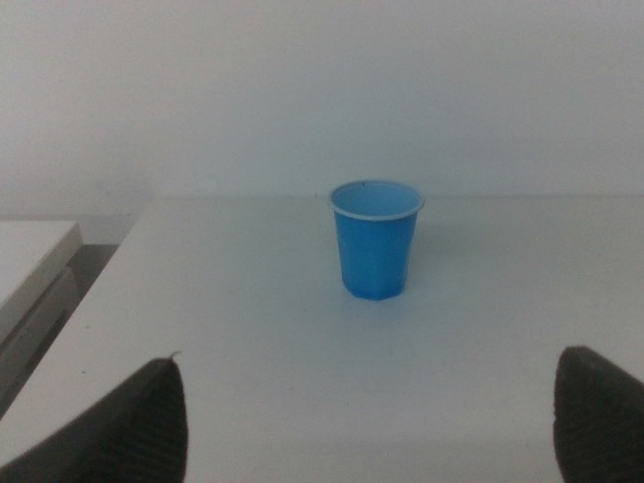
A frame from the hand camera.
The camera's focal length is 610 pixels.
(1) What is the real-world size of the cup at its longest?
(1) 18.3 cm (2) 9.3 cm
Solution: (2)
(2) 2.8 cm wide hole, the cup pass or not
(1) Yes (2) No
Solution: (2)
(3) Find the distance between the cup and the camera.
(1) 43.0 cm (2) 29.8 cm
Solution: (1)
